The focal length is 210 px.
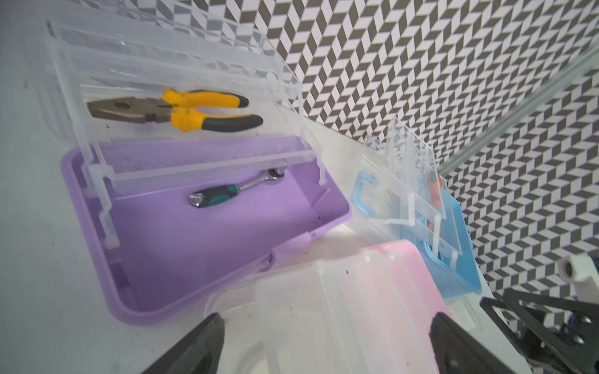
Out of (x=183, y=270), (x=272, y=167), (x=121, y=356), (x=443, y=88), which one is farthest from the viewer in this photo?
(x=443, y=88)

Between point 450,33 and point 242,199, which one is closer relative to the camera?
point 242,199

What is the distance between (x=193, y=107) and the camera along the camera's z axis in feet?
0.859

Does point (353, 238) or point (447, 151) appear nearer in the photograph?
point (353, 238)

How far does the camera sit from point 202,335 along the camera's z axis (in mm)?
83

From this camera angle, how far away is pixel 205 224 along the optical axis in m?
0.275

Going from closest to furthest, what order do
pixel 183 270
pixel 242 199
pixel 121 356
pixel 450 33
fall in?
pixel 121 356 < pixel 183 270 < pixel 242 199 < pixel 450 33

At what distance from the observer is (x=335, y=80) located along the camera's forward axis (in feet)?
1.660

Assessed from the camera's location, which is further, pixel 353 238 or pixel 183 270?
pixel 353 238

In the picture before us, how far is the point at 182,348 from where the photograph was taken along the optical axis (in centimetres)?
7.4

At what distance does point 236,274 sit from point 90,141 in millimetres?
159

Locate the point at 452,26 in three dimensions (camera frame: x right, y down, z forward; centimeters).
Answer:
(30.9, -35.0, 46.1)

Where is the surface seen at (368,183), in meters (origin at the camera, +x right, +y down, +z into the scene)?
(0.150, -0.028, 0.549)

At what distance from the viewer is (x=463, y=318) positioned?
0.457m

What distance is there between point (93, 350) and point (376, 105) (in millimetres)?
649

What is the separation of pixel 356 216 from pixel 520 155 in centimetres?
63.9

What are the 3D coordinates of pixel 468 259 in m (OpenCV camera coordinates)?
(0.353, 0.135, 0.473)

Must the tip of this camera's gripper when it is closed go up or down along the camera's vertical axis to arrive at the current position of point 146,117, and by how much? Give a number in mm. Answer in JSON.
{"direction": "up", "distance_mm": 124}

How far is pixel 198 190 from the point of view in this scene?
29.4 centimetres

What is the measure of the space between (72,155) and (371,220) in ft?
1.399

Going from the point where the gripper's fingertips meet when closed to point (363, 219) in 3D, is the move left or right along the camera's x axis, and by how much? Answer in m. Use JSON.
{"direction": "right", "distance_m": 0.109}

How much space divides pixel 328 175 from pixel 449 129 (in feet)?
1.958

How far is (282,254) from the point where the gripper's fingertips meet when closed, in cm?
13.5

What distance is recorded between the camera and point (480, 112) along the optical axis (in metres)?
0.676

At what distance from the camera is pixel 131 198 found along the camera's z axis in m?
0.245

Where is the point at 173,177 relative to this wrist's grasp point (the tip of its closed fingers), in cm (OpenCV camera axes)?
(-12.8, -6.6, 9.9)

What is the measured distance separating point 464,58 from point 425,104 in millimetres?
124
